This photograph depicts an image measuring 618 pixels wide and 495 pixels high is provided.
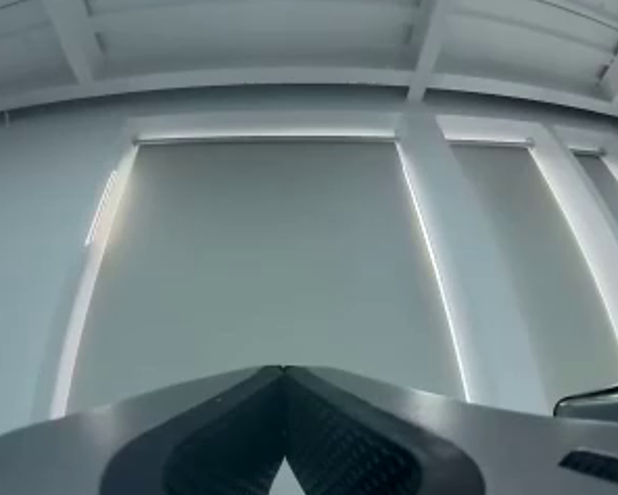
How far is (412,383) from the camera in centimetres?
115.3

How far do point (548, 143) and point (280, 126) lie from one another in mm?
1756

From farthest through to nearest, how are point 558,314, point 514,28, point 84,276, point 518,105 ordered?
point 518,105 > point 514,28 > point 558,314 > point 84,276

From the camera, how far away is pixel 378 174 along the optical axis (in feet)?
5.439

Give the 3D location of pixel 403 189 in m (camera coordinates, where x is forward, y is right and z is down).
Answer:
(1.622, 0.508, -0.306)

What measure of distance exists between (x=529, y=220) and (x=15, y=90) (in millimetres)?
3199

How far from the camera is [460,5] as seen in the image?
1.377m

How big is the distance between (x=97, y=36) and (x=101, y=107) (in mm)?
427

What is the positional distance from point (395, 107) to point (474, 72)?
1.966ft

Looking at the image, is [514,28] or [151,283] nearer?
[151,283]

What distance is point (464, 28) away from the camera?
1.493 m

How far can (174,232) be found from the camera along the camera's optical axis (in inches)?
54.27

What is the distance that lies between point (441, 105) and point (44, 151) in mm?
2362

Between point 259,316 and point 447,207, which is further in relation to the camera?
point 447,207

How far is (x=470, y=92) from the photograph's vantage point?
6.056 feet

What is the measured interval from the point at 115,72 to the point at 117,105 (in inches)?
8.13

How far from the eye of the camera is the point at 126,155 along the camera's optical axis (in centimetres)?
152.3

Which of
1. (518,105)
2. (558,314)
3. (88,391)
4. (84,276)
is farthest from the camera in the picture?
(518,105)

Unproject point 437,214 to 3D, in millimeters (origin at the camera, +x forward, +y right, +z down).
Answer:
(1398, 594, -147)

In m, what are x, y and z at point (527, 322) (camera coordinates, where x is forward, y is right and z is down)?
(1.323, 1.020, 0.371)

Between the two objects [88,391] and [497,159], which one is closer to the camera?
[88,391]

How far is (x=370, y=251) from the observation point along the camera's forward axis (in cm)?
141.8

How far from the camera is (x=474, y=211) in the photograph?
1.370 metres
